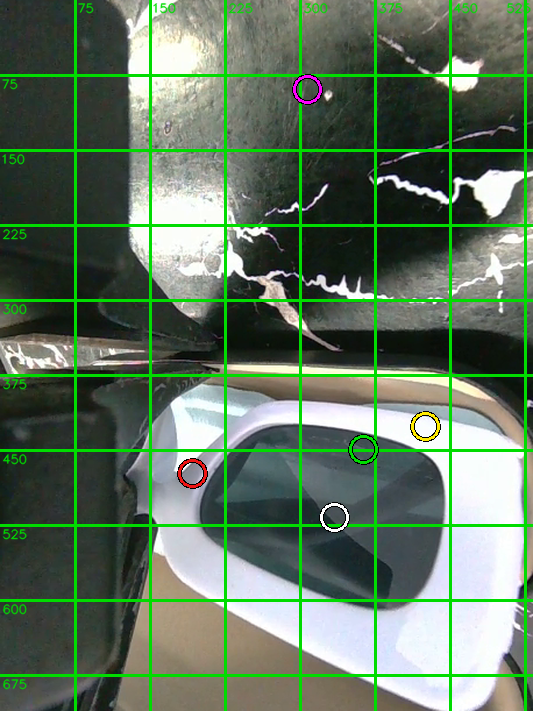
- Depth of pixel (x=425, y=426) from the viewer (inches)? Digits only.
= 4.1
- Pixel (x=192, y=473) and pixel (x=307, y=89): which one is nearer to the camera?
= pixel (x=307, y=89)
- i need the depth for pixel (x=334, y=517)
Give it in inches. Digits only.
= 4.6
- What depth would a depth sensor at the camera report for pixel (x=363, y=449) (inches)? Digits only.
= 4.6
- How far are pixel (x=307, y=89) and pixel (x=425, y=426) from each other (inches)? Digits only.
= 3.1
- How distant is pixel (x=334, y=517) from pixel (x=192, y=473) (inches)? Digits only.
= 1.7
